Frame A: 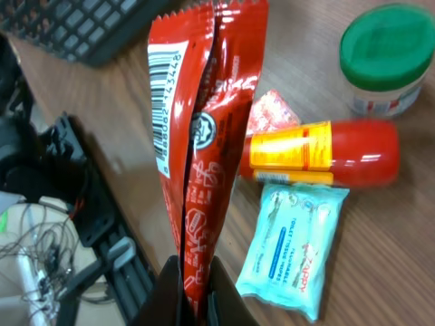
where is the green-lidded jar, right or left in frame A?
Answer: Right.
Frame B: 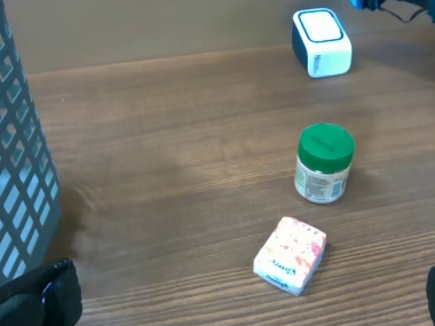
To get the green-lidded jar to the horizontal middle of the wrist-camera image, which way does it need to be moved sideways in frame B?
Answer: Left.
